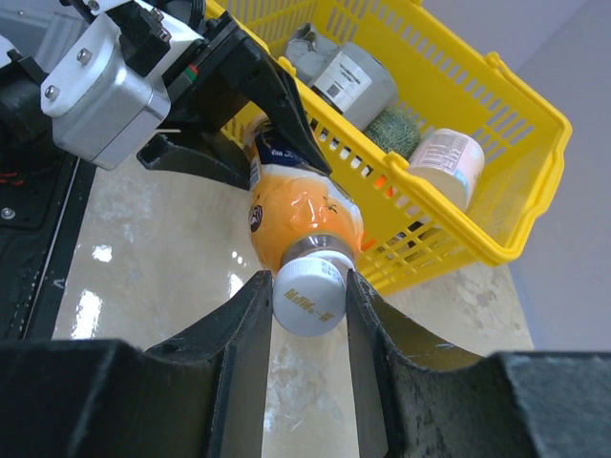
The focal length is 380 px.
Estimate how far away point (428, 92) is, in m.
0.59
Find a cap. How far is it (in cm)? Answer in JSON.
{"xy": [308, 285], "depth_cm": 13.9}
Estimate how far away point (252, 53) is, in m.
0.18
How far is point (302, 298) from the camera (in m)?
0.14
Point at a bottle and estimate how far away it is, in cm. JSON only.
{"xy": [306, 223], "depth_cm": 17.5}
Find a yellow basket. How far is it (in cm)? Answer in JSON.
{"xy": [463, 91], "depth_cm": 55.9}
